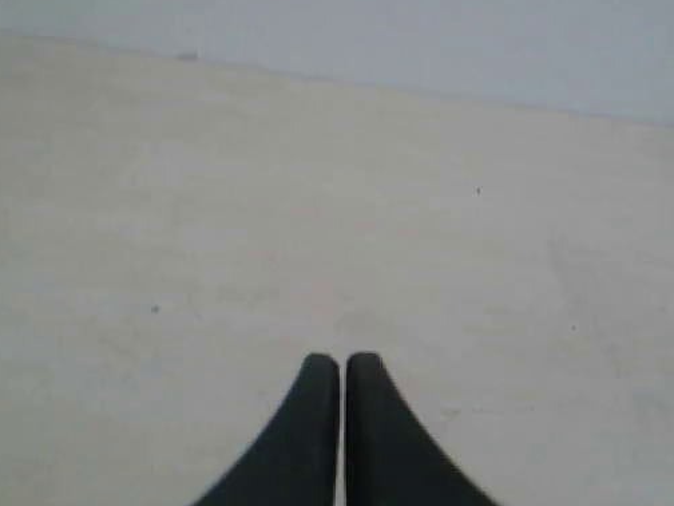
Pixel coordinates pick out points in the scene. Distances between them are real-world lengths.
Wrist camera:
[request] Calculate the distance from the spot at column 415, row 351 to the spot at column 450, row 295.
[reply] Roughly 5.8 cm.
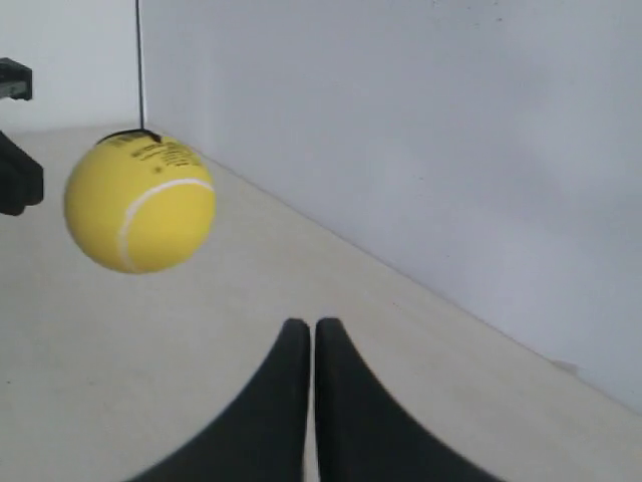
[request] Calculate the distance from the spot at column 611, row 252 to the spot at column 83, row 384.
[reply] Roughly 38.7 cm.
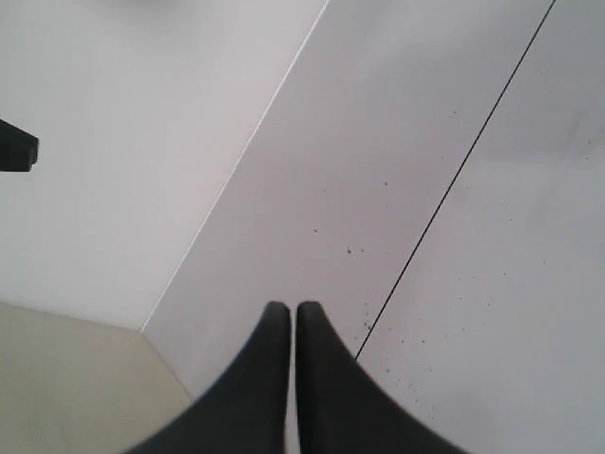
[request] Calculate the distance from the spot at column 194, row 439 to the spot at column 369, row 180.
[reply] Roughly 69.9 cm.
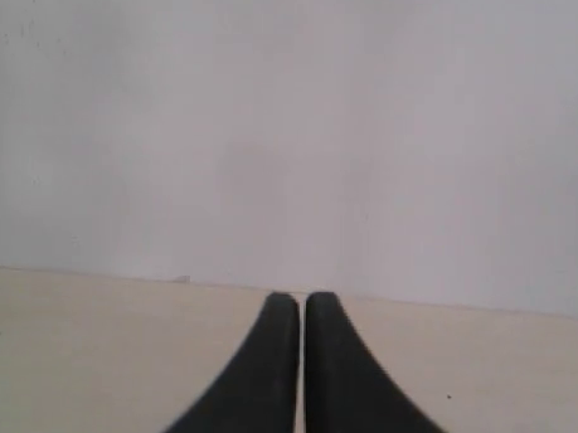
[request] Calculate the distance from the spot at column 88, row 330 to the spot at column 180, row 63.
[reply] Roughly 28.1 cm.
